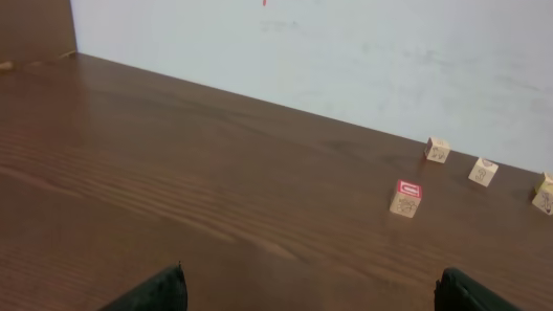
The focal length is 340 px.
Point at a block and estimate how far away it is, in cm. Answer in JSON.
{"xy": [406, 200], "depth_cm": 40.5}
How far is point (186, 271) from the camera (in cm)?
28.7
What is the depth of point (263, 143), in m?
0.496
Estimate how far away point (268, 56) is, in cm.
58.7
